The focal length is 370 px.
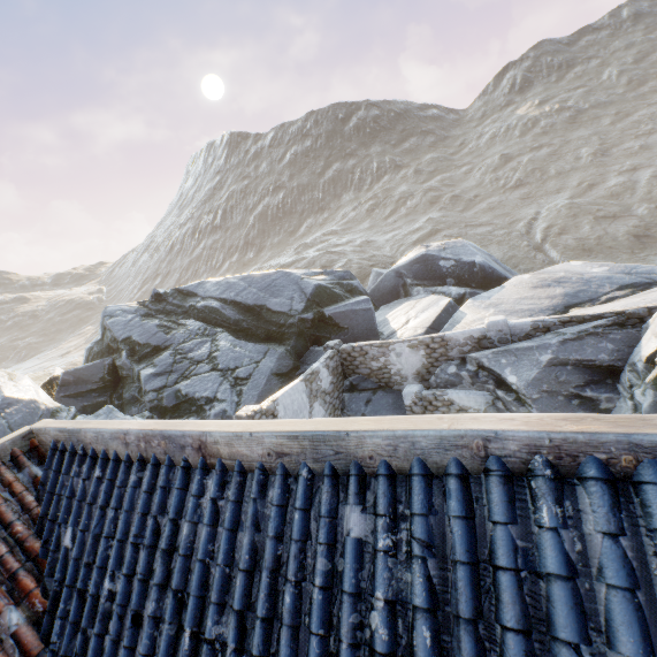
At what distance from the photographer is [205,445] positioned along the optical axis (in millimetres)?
2719

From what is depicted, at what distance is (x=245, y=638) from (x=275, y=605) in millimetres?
267

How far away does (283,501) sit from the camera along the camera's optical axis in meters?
2.31

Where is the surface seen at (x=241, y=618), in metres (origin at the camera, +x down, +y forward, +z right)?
(1.68, 2.16, -0.51)

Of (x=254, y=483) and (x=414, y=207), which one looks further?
(x=414, y=207)

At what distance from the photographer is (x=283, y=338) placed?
1792 centimetres

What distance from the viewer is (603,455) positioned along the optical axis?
1.58 m

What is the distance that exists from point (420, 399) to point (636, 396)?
6.20 m

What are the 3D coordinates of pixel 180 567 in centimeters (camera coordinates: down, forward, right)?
(161, 248, -100)

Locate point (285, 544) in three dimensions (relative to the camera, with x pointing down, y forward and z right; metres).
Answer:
(1.28, 2.22, -0.26)

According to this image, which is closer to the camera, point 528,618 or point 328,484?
point 528,618

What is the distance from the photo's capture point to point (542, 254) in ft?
113

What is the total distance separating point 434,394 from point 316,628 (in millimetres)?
12722

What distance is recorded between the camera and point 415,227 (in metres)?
49.6

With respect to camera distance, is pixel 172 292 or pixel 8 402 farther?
pixel 172 292

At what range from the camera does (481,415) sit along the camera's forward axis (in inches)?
74.7

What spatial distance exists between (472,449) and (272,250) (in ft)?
260

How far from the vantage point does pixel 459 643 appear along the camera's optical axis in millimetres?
1607

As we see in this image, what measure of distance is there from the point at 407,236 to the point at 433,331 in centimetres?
3393

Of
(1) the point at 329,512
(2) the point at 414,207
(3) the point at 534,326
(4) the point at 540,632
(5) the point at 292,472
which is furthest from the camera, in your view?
(2) the point at 414,207

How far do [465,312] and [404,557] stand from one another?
55.1 feet

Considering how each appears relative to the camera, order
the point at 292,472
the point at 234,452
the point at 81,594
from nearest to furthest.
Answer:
the point at 292,472 → the point at 234,452 → the point at 81,594

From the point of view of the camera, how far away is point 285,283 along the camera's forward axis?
783 inches
